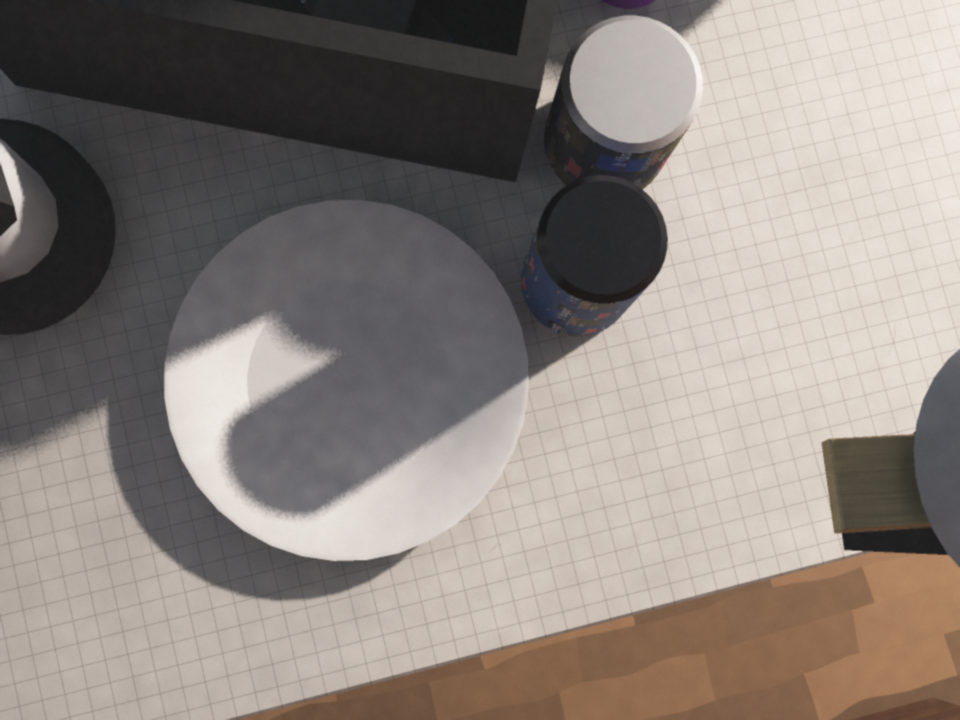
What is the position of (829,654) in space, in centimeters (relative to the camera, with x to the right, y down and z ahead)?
(38.7, 32.6, 151.8)

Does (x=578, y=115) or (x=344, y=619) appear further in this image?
(x=344, y=619)

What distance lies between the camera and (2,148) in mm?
671

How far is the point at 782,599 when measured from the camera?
59.97 inches

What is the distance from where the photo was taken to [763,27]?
2.725ft

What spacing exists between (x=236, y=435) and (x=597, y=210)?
0.809 feet

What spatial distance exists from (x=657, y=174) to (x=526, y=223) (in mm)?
82

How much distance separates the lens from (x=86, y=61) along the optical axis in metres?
0.73

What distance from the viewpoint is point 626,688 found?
4.933 feet

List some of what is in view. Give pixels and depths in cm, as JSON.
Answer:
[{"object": "can", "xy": [593, 255], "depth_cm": 68.3}]

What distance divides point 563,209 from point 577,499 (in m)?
0.19

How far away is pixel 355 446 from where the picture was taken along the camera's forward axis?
783 mm

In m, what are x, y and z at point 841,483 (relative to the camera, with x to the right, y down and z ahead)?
(0.088, 0.030, 0.333)

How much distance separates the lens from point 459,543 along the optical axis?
2.569 feet

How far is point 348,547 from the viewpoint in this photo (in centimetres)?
76.0

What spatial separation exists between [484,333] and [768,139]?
0.21 metres

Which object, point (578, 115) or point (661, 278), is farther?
point (661, 278)

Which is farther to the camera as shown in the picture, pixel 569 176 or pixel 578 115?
pixel 569 176
